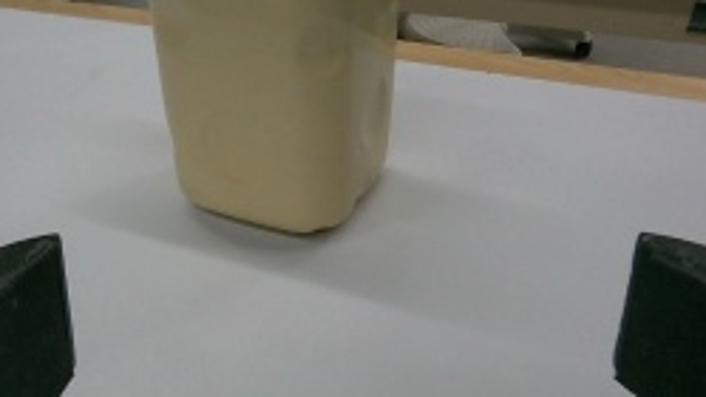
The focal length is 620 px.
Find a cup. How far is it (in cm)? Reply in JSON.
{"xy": [276, 75], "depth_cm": 21.3}
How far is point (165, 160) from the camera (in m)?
0.32
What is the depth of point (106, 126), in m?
0.35
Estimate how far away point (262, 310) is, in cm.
22.6
